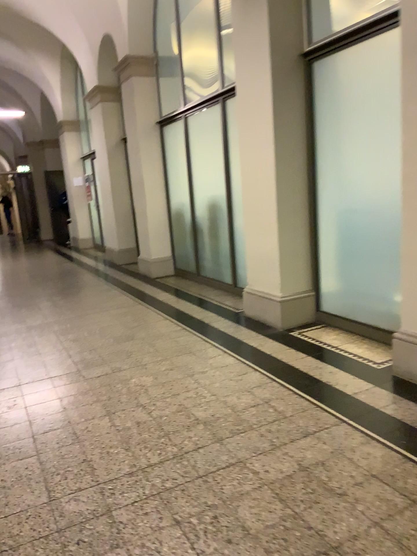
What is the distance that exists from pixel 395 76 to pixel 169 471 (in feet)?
8.85

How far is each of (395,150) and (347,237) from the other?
798mm

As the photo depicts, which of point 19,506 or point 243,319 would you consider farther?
point 243,319

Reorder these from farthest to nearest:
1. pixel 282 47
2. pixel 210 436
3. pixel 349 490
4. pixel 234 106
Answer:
pixel 234 106, pixel 282 47, pixel 210 436, pixel 349 490

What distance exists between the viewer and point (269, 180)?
3.79 m

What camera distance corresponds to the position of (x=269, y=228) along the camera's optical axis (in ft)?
12.8

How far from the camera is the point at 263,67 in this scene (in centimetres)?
359

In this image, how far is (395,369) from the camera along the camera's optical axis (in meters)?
2.78

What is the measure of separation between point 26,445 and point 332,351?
2.05 meters

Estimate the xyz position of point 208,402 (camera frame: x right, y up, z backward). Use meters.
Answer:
(0.01, -0.75, -2.65)

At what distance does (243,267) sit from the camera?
4.63 m

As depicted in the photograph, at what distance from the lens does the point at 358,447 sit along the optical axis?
2.10 metres

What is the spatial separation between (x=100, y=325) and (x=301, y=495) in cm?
293

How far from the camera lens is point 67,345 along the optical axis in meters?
3.84

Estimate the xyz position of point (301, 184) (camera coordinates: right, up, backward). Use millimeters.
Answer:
(799, 739, -3904)

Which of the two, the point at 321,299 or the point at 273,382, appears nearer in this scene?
the point at 273,382

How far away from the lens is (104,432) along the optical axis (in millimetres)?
2393

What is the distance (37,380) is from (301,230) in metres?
2.39

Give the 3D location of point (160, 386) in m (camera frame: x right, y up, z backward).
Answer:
(-0.29, -0.72, -2.90)

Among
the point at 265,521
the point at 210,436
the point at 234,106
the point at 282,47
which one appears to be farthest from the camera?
the point at 234,106

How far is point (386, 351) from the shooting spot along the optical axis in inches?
124

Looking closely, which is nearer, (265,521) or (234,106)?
(265,521)

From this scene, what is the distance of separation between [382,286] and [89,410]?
2120 millimetres
